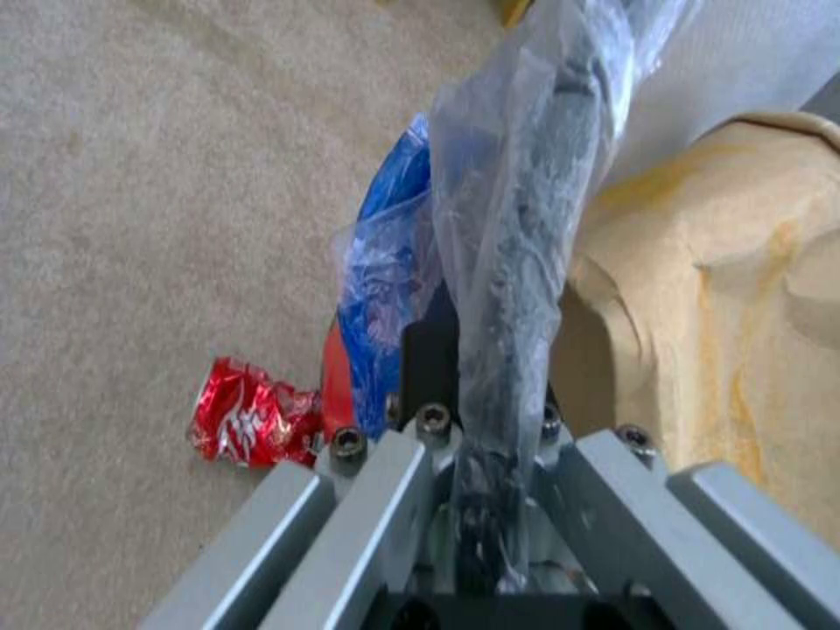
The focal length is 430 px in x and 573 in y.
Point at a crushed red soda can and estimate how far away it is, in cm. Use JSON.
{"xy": [252, 418], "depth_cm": 33.9}
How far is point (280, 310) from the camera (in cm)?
42.9
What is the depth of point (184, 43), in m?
0.485
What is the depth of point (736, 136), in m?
0.114
